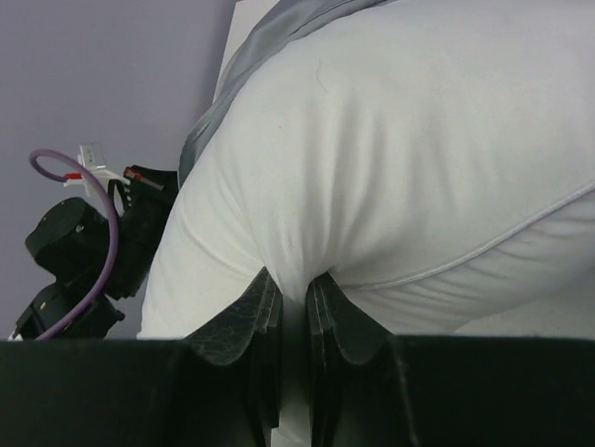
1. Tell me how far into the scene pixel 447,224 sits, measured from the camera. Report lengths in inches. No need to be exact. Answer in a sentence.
Measured from the camera, pixel 447,224 is 6 in away.
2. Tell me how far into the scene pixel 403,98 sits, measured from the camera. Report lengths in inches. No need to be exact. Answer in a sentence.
Measured from the camera, pixel 403,98 is 6 in away.
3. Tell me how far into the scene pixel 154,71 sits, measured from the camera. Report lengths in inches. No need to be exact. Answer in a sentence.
Measured from the camera, pixel 154,71 is 30 in away.
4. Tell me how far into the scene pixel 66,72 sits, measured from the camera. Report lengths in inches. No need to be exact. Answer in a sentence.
Measured from the camera, pixel 66,72 is 25 in away.
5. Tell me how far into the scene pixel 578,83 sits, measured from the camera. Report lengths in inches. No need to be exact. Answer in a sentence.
Measured from the camera, pixel 578,83 is 6 in away.
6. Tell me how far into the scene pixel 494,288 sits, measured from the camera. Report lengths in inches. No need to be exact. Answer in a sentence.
Measured from the camera, pixel 494,288 is 6 in away.
